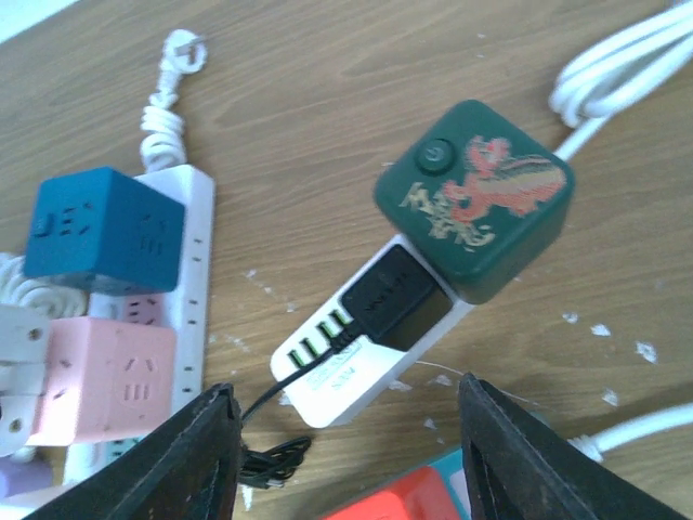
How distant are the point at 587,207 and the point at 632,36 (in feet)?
0.27

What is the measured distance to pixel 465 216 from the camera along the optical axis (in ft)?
0.49

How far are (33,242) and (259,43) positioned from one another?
22.1 centimetres

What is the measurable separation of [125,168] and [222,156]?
0.332 ft

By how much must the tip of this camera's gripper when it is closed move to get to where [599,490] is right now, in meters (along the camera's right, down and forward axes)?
(0.032, -0.003, -0.042)

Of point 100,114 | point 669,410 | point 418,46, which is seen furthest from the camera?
point 100,114

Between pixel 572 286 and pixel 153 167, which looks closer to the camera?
pixel 572 286

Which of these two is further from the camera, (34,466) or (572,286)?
(34,466)

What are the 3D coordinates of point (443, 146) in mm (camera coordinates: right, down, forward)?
(35, -43, 157)

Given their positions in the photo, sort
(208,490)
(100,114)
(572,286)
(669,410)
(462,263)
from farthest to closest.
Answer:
(100,114) → (572,286) → (669,410) → (462,263) → (208,490)

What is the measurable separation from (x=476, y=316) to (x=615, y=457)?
0.09 meters

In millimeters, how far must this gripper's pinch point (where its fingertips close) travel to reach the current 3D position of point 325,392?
122

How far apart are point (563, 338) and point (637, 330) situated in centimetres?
3.2

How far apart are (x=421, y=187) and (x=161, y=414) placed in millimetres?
191

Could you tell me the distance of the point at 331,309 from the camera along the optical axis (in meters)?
0.23

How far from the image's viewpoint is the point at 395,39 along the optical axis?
11.49 inches

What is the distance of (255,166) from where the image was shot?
307mm

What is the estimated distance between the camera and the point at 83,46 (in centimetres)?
43.0

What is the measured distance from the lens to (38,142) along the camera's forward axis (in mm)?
414

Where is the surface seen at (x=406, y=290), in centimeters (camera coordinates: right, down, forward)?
(2.2, 1.1, 16.2)

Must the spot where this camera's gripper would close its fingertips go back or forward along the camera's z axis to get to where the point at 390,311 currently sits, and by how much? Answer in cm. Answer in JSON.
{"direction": "forward", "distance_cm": 6.7}

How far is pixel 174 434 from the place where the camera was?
70 mm

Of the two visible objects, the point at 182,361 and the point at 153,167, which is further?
the point at 153,167

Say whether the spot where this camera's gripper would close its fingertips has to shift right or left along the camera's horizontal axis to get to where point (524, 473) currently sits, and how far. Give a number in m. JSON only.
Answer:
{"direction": "right", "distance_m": 0.024}

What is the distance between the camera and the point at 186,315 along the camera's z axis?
267 mm

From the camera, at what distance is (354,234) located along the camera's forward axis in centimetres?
26.4

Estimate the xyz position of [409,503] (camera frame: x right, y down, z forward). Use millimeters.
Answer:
(20, 77, 135)
